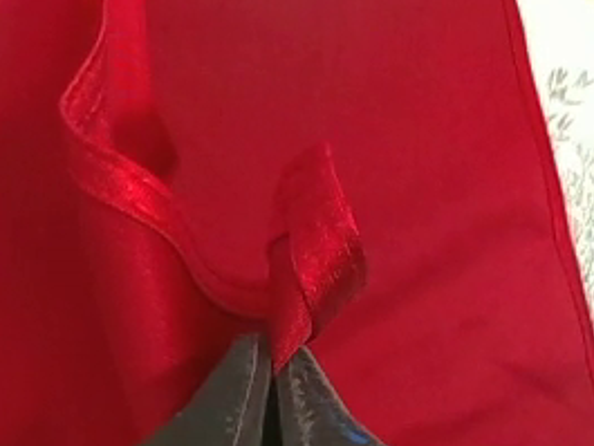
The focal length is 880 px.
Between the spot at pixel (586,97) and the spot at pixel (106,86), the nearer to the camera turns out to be the spot at pixel (106,86).
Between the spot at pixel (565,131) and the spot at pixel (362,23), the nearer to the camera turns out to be the spot at pixel (362,23).
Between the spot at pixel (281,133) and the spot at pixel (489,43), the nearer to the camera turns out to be the spot at pixel (281,133).
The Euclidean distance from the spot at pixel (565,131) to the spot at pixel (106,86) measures 19 cm.
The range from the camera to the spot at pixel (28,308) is 21 cm.
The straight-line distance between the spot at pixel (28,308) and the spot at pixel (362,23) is 14 cm.
